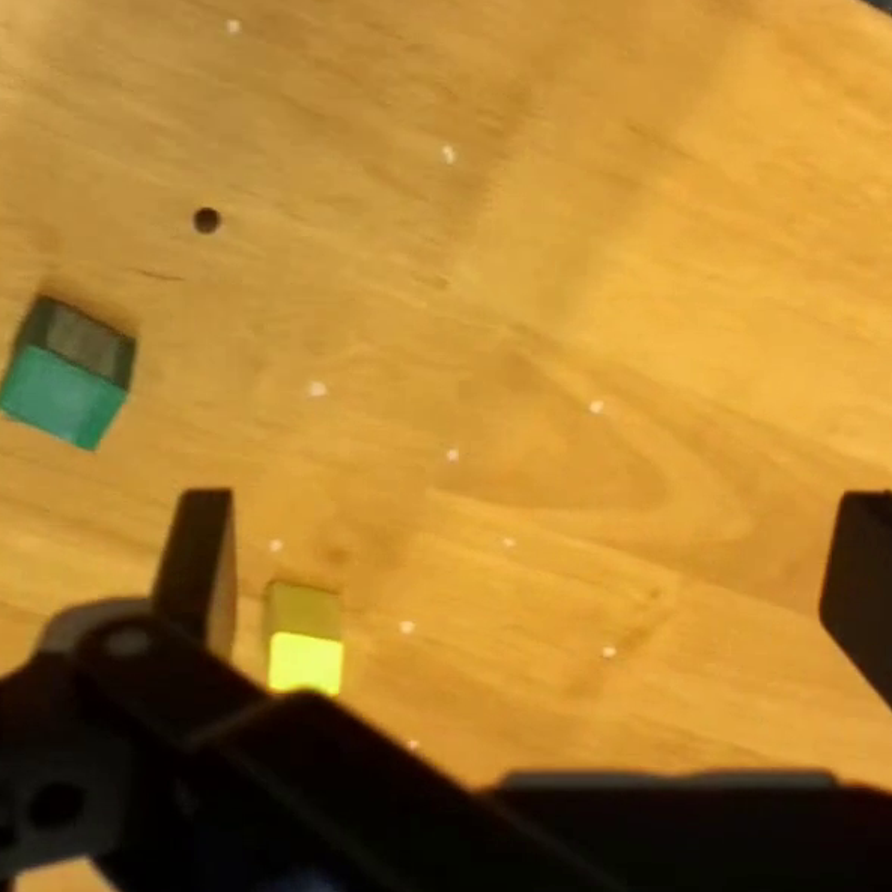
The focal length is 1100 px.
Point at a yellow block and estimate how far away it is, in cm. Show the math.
Location: (301, 608)
Edges: (266, 638), (340, 638)
Apparent span = 340 - 266 = 74 px
True span ~ 3.0 cm
Distance from the camera = focal length * true span / apparent span = 1100 * 3.0 / 74 = 44.6 cm
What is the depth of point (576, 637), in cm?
48.3
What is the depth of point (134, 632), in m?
0.114
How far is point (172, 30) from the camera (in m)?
0.355
